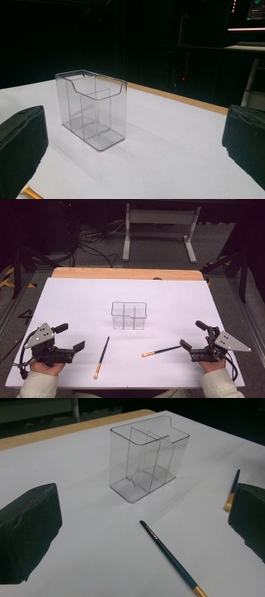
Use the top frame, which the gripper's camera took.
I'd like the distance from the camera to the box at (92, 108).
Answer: 25 cm
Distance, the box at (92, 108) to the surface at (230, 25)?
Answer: 157 cm
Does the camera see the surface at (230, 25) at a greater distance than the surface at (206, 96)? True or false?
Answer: False
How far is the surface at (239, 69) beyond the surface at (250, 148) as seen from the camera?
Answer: 151 cm
